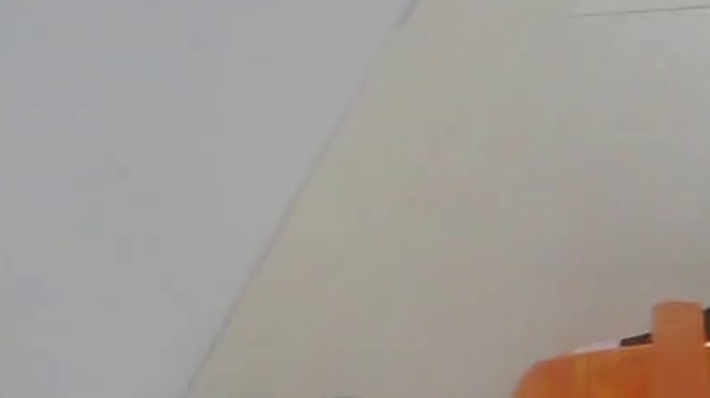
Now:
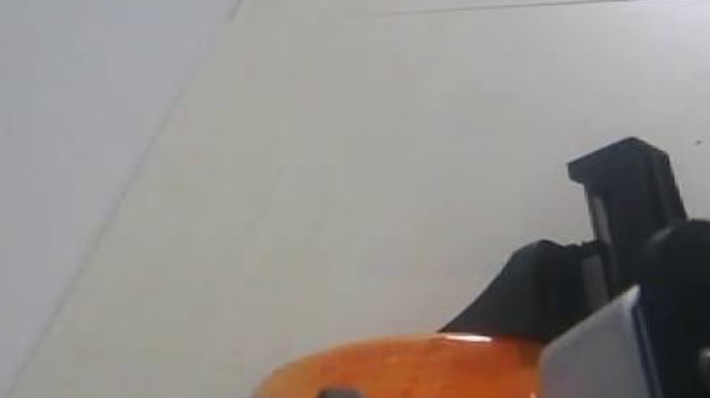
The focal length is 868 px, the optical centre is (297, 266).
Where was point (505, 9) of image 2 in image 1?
[695, 11]
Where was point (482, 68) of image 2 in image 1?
[670, 70]
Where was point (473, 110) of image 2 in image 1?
[659, 113]
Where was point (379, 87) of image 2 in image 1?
[564, 91]
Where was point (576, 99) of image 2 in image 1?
out of view
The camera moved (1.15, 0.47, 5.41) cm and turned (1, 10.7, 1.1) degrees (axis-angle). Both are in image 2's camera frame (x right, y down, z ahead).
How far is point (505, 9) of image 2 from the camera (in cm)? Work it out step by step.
Same point in image 1: (695, 11)
Lens distortion: small
With the camera's turn undone = (695, 11) rotated by (-1, -10.7, -1.1) degrees = (507, 37)
Disparity in y = 37 - 9 = 28 px
Pixels from centre = 37 - 266 = -229 px
Depth = (focal length · move down - pixels from centre · move ahead) / disparity = (868 · 0.47 - (-229) · 5.41) / 28 = (407.96 - (-1238.89)) / 28 = 1646.85 / 28 = 58.8 cm
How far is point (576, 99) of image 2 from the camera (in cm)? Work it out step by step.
Same point in image 1: out of view, so can't triangulate
Depth ≈ 51.1 cm
